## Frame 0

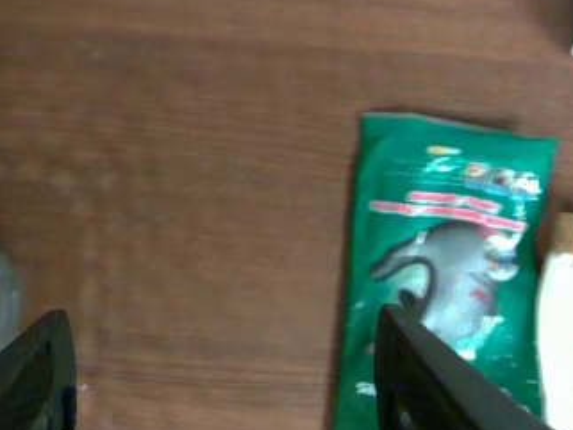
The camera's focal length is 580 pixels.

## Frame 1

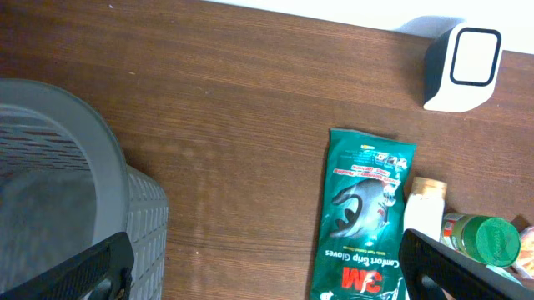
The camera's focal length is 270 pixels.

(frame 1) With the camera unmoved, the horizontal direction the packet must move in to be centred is left.
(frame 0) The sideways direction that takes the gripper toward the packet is right.
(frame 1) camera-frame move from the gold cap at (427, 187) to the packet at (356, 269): 11.2 cm left, 12.3 cm down and 0.9 cm back
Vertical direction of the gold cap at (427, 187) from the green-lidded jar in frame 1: up
